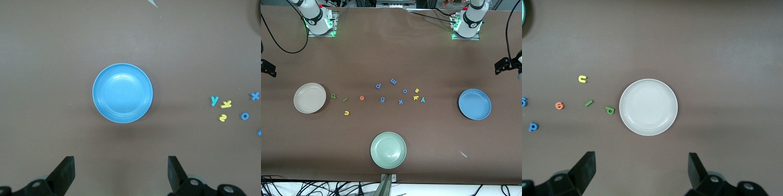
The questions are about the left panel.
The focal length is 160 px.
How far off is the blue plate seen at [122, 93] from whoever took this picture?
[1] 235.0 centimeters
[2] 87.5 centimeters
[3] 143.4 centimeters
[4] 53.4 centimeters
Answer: 4
